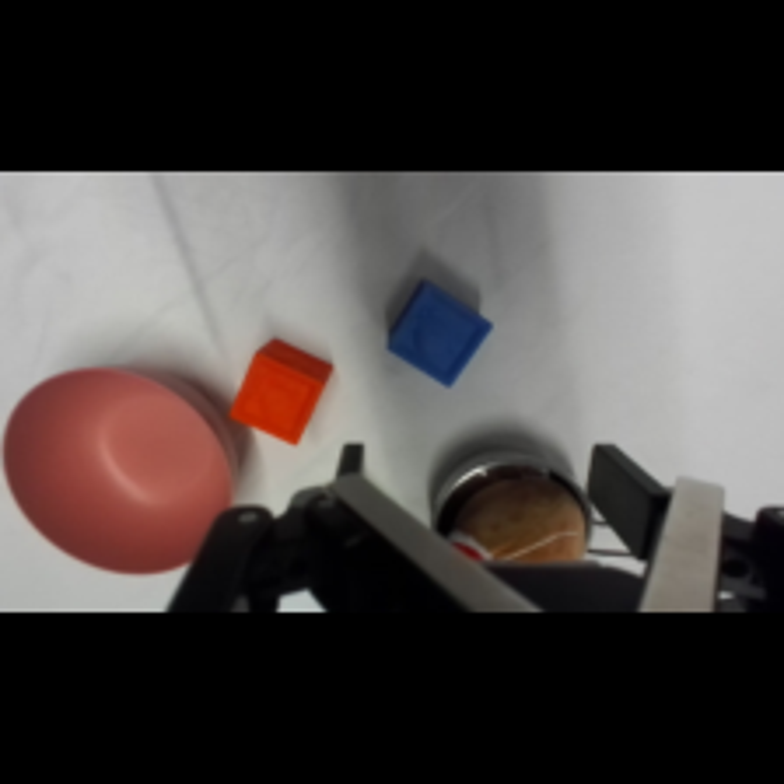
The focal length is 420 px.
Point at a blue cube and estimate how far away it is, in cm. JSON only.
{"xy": [439, 330], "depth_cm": 29.6}
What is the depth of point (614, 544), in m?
0.393
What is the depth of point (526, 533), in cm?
31.4
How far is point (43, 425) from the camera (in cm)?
32.9
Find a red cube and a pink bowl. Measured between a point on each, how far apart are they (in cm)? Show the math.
Red cube: pixel (281, 386), depth ≈ 30.9 cm
Pink bowl: pixel (113, 470), depth ≈ 37.5 cm
Offset across the image ≈ 18.2 cm
Depth offset = 37.5 − 30.9 = 6.6 cm
Total distance = √(offset across the image² + depth offset²) = √(18.2² + 6.6²) = 19.4 cm
